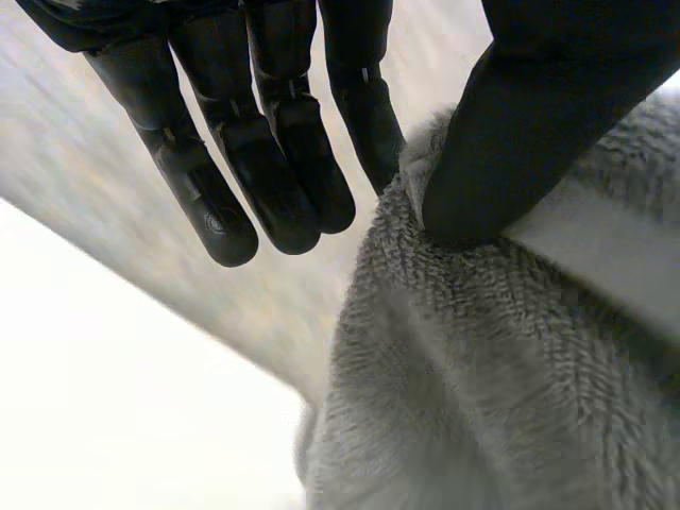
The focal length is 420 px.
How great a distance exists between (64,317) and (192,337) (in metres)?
0.13

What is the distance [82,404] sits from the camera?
430 millimetres

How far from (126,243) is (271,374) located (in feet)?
0.77

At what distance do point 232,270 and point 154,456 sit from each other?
0.721ft

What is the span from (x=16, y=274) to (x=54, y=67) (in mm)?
225

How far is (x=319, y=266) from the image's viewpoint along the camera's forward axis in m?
0.52

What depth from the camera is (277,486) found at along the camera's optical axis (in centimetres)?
48.7

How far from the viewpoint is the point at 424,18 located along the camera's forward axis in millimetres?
500

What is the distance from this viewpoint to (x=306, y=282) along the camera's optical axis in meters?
0.52

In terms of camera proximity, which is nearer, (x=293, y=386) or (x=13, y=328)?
(x=13, y=328)

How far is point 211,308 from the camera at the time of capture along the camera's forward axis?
0.51m

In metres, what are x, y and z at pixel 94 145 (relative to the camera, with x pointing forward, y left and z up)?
(0.461, 0.275, 0.127)

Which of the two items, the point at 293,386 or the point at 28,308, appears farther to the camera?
the point at 293,386

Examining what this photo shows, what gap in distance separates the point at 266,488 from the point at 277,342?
0.551ft

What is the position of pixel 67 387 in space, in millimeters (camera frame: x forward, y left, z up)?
(426, 282, -133)

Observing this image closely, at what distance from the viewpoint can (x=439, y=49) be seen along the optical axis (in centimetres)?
50.8

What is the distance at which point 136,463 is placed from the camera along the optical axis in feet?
1.47

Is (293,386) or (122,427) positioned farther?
(293,386)

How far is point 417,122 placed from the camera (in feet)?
1.69

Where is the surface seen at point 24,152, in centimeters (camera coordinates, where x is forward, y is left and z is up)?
(45.1, 34.5, 11.6)

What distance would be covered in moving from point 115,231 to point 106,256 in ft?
0.10
